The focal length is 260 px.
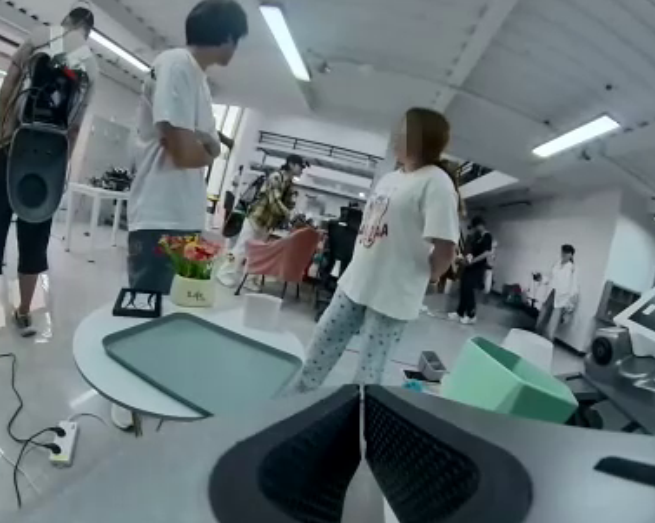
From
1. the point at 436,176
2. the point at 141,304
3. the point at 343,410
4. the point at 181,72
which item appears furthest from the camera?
the point at 436,176

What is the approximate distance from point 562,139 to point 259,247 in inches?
129.72

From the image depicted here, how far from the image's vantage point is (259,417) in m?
0.080

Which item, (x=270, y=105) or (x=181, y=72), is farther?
(x=270, y=105)

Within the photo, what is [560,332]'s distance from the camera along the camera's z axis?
3.288 meters

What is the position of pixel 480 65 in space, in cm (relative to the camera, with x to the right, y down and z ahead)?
(141.5, -191.0, 190.3)

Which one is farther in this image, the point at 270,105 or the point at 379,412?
the point at 270,105

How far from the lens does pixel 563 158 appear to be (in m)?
2.673

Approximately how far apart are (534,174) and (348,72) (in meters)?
3.363

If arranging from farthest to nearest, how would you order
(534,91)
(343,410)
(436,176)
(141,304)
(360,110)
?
1. (360,110)
2. (534,91)
3. (436,176)
4. (141,304)
5. (343,410)

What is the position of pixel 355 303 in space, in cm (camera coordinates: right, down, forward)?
(12.2, 18.7, 115.5)

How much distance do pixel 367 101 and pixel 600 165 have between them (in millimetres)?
3412

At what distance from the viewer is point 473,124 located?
2980 millimetres

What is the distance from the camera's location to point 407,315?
104.3 cm

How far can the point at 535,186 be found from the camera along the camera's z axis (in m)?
3.866

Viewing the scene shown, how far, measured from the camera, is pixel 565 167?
2.844 m

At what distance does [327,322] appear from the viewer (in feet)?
4.003

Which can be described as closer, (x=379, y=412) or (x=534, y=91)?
(x=379, y=412)

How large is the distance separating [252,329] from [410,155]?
0.873m

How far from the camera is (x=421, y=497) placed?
65 millimetres

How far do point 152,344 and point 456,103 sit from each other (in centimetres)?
359.5

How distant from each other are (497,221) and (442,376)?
18.533 ft

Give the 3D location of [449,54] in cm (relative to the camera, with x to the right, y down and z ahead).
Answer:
(111.8, -201.7, 196.6)
